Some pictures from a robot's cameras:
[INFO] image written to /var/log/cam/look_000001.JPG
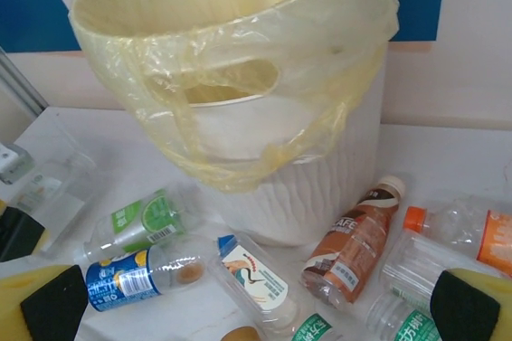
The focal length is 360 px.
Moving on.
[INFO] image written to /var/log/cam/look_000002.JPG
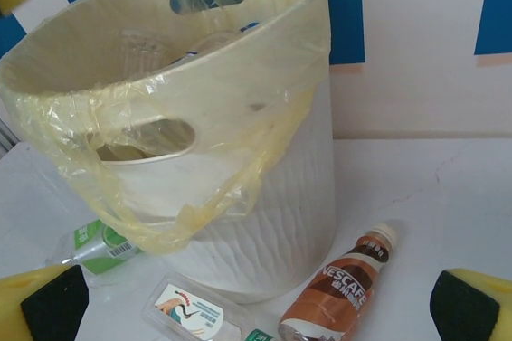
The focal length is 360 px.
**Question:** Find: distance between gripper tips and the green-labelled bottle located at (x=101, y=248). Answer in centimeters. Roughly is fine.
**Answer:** 41cm

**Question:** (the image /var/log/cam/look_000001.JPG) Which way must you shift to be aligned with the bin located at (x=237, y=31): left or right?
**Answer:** left

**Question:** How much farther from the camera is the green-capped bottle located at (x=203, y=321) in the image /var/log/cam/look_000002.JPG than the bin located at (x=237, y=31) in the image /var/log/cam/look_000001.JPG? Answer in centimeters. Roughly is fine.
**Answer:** 14cm

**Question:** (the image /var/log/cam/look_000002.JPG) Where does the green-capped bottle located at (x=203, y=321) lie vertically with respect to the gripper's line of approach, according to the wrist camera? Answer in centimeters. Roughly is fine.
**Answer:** down: 22cm

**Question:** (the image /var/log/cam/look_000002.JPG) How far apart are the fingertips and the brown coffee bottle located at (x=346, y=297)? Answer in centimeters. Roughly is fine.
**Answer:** 26cm

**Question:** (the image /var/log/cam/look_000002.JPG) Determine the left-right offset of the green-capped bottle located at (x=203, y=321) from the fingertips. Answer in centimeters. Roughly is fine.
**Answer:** left: 5cm

